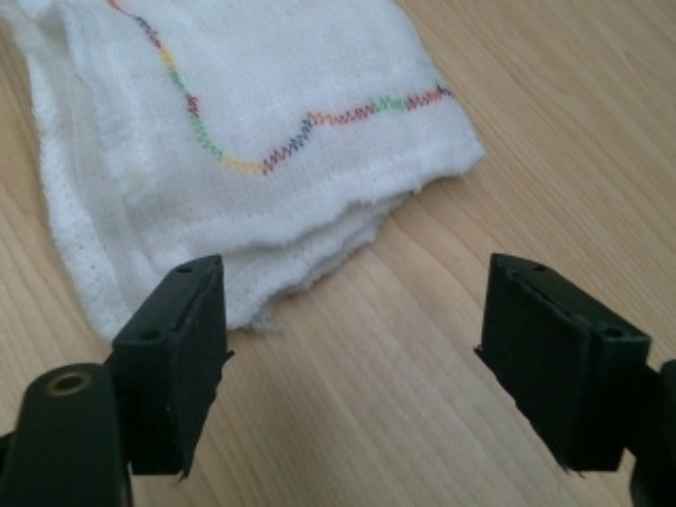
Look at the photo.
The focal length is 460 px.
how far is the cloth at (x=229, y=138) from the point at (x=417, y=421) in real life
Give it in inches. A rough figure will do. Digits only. 4
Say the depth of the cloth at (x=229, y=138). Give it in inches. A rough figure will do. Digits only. 5
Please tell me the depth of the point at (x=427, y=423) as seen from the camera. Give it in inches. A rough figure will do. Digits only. 6
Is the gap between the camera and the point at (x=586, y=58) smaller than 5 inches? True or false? False
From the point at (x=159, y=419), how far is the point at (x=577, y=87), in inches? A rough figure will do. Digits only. 10
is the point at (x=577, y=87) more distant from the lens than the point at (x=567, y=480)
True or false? True
